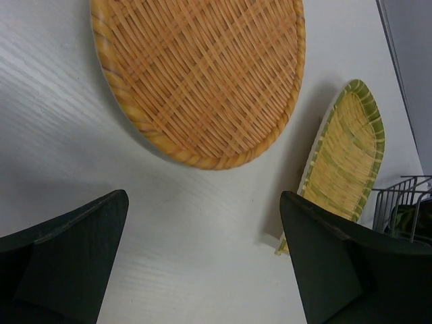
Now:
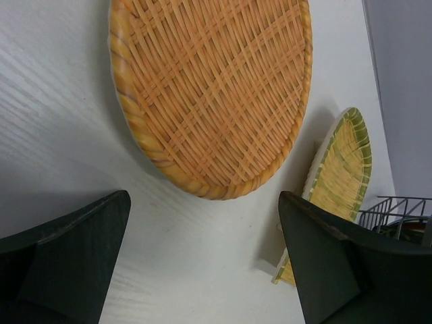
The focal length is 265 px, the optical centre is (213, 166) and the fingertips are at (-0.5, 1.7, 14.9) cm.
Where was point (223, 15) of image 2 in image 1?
out of view
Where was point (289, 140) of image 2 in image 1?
[285, 114]
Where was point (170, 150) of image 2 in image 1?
[158, 122]
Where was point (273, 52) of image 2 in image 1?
[263, 27]
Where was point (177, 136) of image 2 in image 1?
[166, 110]
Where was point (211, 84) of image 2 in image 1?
[199, 60]
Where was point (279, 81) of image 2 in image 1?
[271, 56]
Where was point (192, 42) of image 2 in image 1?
[175, 21]
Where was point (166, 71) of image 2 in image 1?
[150, 49]
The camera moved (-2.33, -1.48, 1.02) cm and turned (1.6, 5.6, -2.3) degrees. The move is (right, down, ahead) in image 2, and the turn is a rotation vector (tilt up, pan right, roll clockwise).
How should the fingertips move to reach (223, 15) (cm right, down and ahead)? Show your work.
Same point in image 1: out of view, so can't triangulate
Depth ≈ 16.2 cm
Right of the camera ≈ 0.6 cm
Down from the camera ≈ -9.4 cm
From the fingertips = (right, down, depth) - fingertips = (0.6, -9.4, 16.2) - (-0.5, 1.7, 14.9) = (1.1, -11.1, 1.3) cm
Between the fingers? no
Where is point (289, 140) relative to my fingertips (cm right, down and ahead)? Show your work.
Same point in image 1: (285, 114)
Lens distortion: small
With the camera's turn undone = (285, 114) rotated by (-1.6, -5.6, 2.3) degrees = (259, 125)
Shift in x = 259 - 289 = -30 px
Pixels from centre = 259 - 213 = 46 px
Depth = (focal length · move right - pixels from centre · move ahead) / shift = (265 · (-2.33) - 46 · 1.02) / (-30) = (-617.45 - 46.92) / (-30) = -664.37 / (-30) = 22.1 cm
Right of the camera = (x - centre x) · depth / focal length = (289 - 213) · 22.1 / 265 = 6.3 cm
Down from the camera = (y - centre y) · depth / focal length = (140 - 166) · 22.1 / 265 = -2.2 cm
From the fingertips = (right, down, depth) - fingertips = (6.3, -2.2, 22.1) - (-0.5, 1.7, 14.9) = (6.8, -3.9, 7.2) cm
Between the fingers? no
